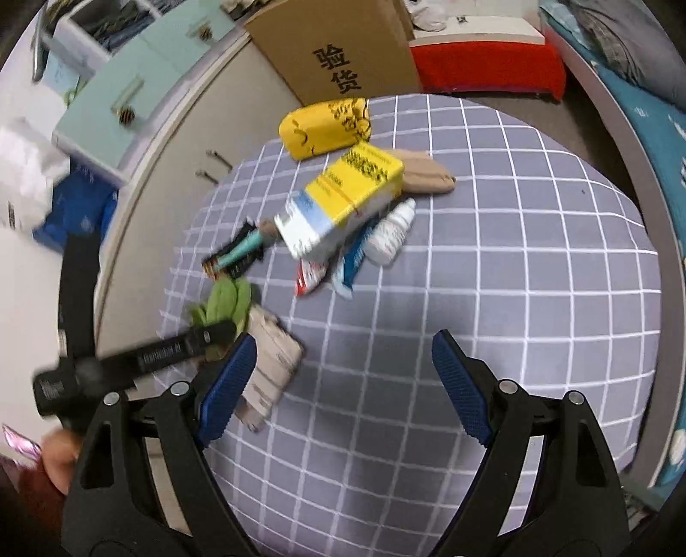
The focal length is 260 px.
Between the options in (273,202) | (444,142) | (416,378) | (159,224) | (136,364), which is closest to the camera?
(136,364)

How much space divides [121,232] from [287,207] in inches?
19.37

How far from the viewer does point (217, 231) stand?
320mm

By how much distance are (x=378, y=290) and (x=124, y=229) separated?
0.557 m

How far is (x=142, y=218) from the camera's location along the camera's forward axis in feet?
1.511

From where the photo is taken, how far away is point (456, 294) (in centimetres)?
17.9

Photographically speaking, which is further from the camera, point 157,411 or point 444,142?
point 444,142

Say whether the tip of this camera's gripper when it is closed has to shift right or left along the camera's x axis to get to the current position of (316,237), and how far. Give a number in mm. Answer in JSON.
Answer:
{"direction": "left", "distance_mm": 20}

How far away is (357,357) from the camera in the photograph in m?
0.193

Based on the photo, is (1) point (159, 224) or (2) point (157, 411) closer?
(2) point (157, 411)

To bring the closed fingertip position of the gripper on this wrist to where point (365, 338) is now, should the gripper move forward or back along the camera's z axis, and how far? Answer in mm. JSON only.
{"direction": "forward", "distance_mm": 67}

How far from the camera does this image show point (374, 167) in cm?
17.0

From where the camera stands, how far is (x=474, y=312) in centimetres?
16.9

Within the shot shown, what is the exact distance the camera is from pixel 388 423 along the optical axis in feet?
0.541

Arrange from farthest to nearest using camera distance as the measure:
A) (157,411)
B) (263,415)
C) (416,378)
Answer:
(263,415) > (416,378) > (157,411)

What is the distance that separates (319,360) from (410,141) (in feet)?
0.731

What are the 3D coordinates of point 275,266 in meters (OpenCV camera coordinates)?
(-0.069, 0.003, 0.256)

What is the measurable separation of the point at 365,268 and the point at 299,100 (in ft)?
3.251

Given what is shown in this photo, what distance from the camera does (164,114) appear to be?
0.538m

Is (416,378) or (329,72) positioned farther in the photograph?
(329,72)

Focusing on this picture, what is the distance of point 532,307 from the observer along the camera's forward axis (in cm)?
15.1

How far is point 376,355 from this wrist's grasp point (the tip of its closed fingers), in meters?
0.070

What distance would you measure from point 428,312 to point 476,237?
69mm

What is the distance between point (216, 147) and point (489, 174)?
69.8 centimetres

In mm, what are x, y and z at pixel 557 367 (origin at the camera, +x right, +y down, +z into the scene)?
(145, 71, 128)

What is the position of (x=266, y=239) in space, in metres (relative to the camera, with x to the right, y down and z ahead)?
(-0.077, -0.024, 0.247)

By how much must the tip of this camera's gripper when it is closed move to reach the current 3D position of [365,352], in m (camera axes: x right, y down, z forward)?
(0.013, 0.030, 0.063)
